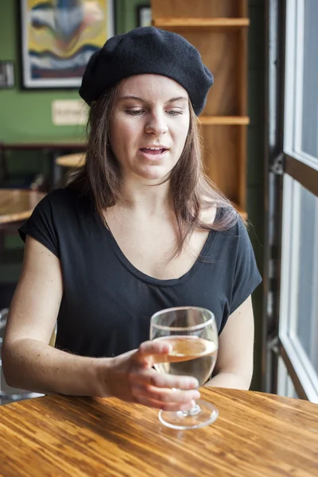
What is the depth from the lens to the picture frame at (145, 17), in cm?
732.4
